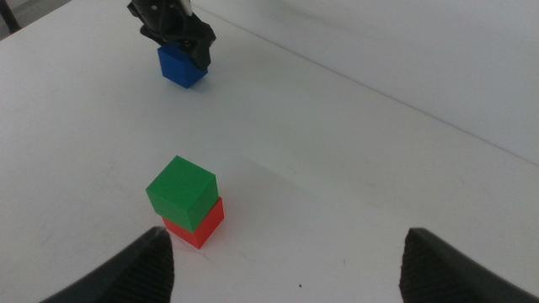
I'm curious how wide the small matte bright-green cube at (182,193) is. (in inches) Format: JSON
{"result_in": 2.6}
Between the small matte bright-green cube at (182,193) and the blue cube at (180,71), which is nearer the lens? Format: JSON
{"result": "small matte bright-green cube"}
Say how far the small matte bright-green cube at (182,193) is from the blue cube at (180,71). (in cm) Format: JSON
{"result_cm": 25.3}
